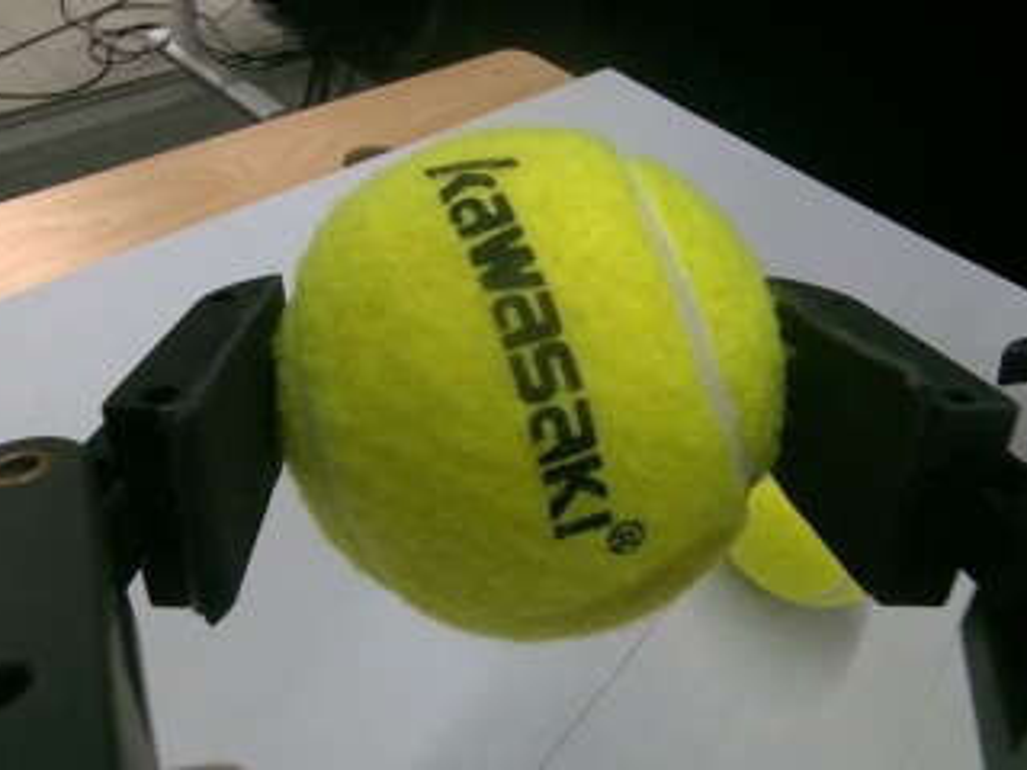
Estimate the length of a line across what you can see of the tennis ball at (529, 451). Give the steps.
Real span ≈ 5.3 cm
Opposite edges: (529, 129), (529, 640)
Span in the image = 640 - 129 = 511 px
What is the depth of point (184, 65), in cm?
191.3
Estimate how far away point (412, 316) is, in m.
0.061
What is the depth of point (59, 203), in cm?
40.4
